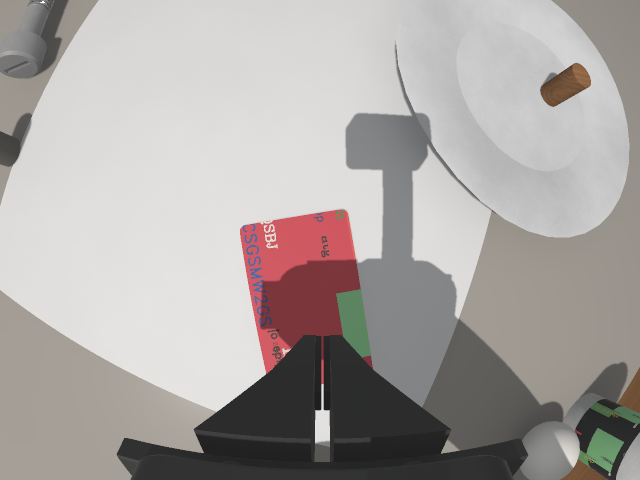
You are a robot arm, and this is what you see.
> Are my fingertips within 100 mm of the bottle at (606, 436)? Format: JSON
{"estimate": false}
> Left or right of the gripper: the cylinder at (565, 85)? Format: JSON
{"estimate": "right"}
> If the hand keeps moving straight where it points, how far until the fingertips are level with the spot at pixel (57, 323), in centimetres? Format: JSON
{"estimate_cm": 3.3}
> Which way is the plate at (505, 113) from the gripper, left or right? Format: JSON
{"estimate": "right"}
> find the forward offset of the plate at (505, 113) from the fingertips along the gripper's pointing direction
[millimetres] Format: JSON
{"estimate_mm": 98}
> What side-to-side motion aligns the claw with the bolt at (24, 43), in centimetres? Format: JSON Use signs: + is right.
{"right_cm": -19.2}
